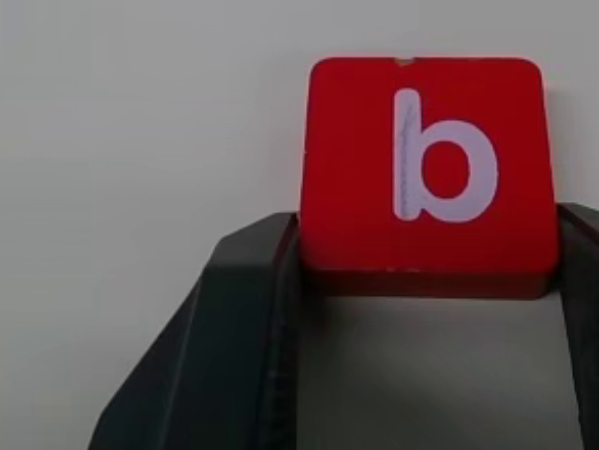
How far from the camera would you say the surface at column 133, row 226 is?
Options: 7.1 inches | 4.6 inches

4.6 inches

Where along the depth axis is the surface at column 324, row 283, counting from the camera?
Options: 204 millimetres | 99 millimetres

99 millimetres

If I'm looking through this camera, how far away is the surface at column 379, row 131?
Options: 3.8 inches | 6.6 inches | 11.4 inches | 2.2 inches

3.8 inches

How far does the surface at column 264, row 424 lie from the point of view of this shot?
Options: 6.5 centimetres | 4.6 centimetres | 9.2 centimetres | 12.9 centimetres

6.5 centimetres

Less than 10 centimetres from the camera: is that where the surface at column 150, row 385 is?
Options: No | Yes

Yes

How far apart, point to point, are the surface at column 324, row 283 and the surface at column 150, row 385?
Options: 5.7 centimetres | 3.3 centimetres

3.3 centimetres

